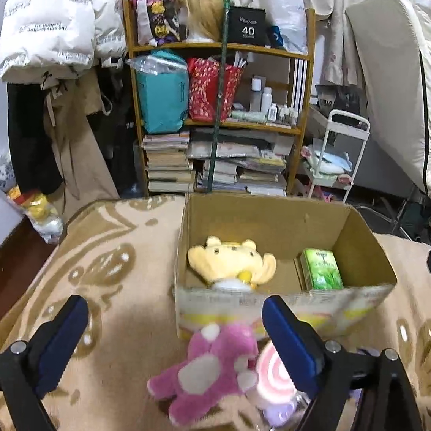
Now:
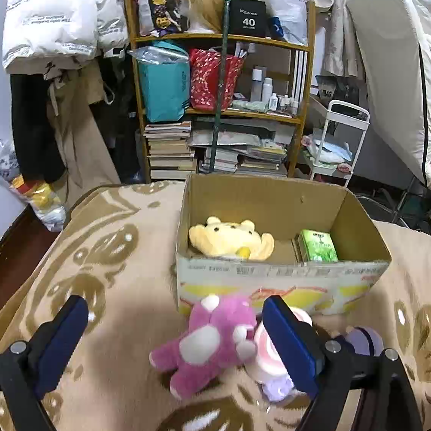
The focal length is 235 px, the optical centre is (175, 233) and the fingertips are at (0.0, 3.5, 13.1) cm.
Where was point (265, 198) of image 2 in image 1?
[267, 218]
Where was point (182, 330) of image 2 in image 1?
[181, 358]
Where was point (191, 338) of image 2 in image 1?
[190, 367]
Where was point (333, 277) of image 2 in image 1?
[338, 302]
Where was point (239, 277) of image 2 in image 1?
[240, 307]
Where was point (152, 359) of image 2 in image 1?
[150, 387]
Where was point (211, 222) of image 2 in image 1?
[211, 243]
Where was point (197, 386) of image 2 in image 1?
[197, 413]
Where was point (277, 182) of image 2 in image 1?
[280, 201]
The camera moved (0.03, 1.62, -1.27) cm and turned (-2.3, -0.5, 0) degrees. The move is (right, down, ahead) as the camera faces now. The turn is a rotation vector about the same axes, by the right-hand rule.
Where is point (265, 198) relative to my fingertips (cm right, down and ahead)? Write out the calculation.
Same point in image 1: (267, 218)
Lens distortion: too large to triangulate
Estimated depth ≈ 30.9 cm
Right of the camera ≈ 12.6 cm
Down from the camera ≈ -4.8 cm
From the fingertips = (right, down, depth) − fingertips = (12.6, -4.8, 30.9) − (0.0, 3.5, 13.1) = (12.6, -8.3, 17.8) cm
Between the fingers? no
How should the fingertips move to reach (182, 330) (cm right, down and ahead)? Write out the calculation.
Same point in image 1: (181, 358)
Lens distortion: too large to triangulate
Estimated depth ≈ 26.1 cm
Right of the camera ≈ 0.8 cm
Down from the camera ≈ 11.4 cm
From the fingertips = (right, down, depth) − fingertips = (0.8, 11.4, 26.1) − (0.0, 3.5, 13.1) = (0.8, 7.9, 13.0) cm
Between the fingers? no
